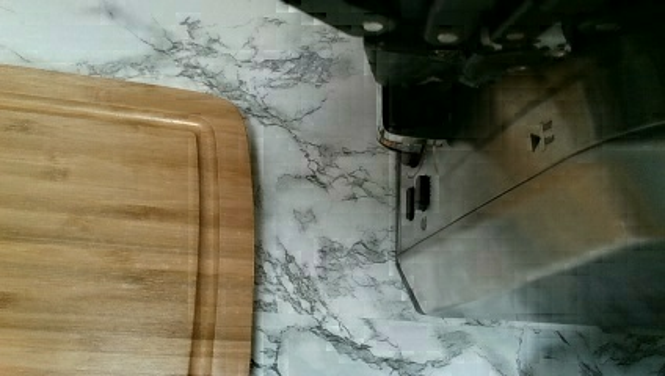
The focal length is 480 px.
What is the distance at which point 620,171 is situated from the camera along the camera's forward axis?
4.55 inches

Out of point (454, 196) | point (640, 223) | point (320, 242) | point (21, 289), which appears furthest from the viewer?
point (320, 242)

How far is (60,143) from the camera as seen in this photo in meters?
0.231

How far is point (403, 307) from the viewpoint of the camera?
10.07 inches

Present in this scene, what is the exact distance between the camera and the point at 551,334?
0.268 meters

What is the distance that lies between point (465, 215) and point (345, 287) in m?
0.100

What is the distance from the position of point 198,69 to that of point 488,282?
199 mm

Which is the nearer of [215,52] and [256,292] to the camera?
[256,292]

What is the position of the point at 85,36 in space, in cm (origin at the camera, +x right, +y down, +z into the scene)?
(-14.3, -8.2, 27.2)

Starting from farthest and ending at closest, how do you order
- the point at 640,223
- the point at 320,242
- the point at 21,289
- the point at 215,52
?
the point at 215,52
the point at 320,242
the point at 21,289
the point at 640,223

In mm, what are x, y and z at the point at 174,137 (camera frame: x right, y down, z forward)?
(-83, -23, 244)

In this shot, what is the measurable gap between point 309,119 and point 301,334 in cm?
12.0

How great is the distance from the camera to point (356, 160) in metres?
0.280

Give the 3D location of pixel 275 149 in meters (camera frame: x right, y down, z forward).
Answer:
(-0.036, -0.019, 0.272)

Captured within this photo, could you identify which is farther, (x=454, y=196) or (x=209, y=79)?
(x=209, y=79)

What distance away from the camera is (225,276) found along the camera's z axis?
0.226 meters

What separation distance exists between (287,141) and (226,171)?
0.149 ft

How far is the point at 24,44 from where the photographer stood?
0.864 ft

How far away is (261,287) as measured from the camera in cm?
24.5

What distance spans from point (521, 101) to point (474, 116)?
2.9 cm

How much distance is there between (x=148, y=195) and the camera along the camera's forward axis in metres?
0.232

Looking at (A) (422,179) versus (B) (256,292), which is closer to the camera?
(A) (422,179)

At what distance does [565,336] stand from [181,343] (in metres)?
0.203
